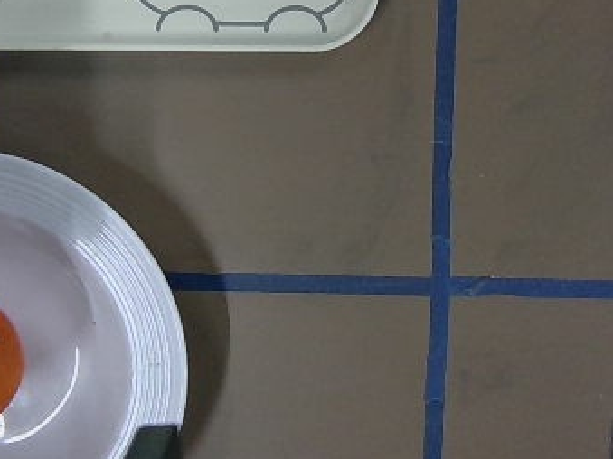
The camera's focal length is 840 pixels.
The estimated depth of the point at (105, 174) from the camera is 0.445 metres.
The vector from the point at (165, 163) to the point at (273, 302) has a length of 0.093 metres.
As far as I can tell, the point at (273, 302) is 0.454 metres from the camera.
The point at (594, 367) and the point at (44, 232) are 0.294 metres apart.
The image puts the point at (594, 367) at a depth of 0.455 metres.
Measured from the camera, the point at (375, 8) is 0.418 metres away.
From where the picture was taken, the point at (165, 163) is about 0.442 metres away.
The real-world distance between the point at (389, 441) and the point at (105, 174) is approximately 0.209 metres.
